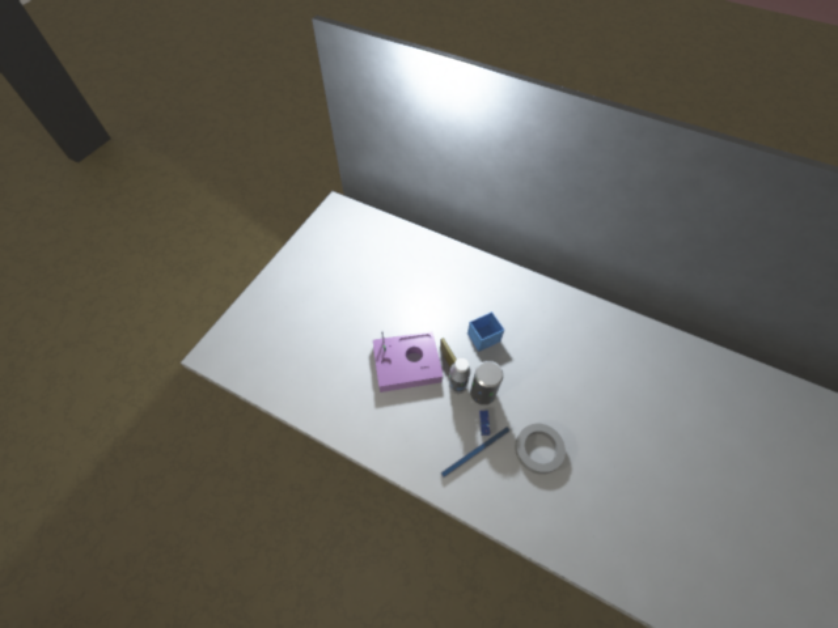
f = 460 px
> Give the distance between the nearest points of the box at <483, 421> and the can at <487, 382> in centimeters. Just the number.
1.7
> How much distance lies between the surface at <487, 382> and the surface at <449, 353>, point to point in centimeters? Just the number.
14.3
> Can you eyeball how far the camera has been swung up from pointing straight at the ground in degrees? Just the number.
32
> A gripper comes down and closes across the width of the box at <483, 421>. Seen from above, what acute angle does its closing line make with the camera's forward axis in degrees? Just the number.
90
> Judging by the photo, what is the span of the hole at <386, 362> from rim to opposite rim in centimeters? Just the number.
2.6
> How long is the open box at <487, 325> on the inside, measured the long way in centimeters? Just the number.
6.7
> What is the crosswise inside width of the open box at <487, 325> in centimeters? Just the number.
5.9
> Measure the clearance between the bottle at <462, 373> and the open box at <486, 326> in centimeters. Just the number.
8.7
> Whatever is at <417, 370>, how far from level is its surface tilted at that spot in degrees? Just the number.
1
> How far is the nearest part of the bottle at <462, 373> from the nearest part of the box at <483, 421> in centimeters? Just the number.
6.3
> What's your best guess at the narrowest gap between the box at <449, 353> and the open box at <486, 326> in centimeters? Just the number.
8.0
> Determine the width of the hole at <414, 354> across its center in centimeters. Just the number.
4.6
